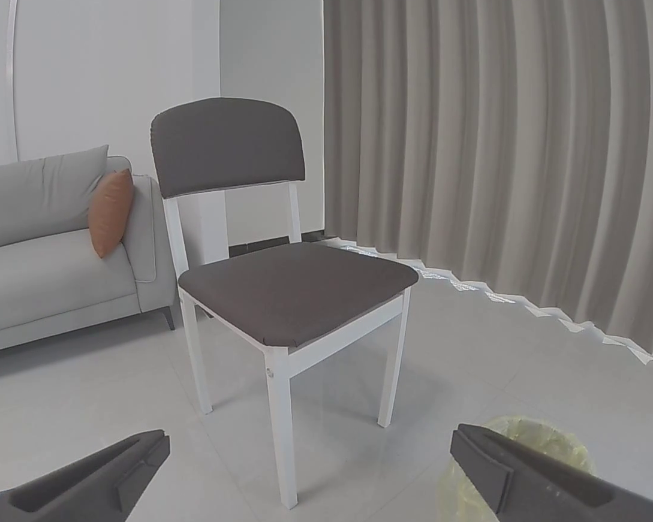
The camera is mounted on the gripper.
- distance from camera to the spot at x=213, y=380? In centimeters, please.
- Its depth is about 93.0 centimeters.
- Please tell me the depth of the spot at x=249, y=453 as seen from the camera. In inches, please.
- I'd estimate 26.5 inches.
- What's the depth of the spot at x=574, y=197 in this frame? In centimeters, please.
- I'd estimate 119.9 centimeters.
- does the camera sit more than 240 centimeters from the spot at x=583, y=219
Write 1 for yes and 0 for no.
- 0
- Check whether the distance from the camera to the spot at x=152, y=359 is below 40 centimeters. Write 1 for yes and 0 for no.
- 0
